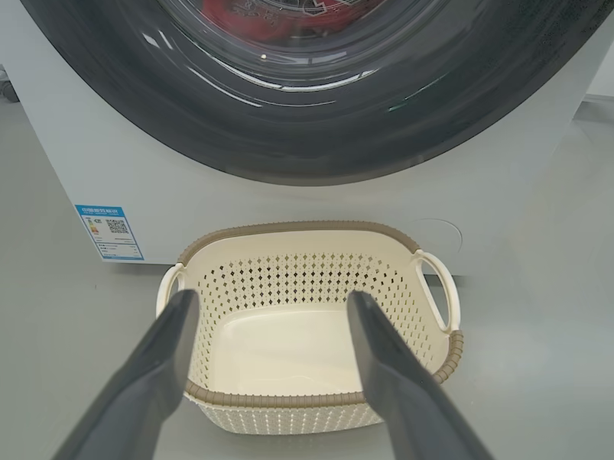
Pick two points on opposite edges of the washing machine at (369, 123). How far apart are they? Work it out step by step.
Actual span ≈ 58.7 cm
Edge pixels: (31, 123), (568, 123)
Span in pixels = 568 − 31 = 537 px
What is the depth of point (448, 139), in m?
0.358
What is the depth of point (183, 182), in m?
0.464
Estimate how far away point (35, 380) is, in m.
0.481
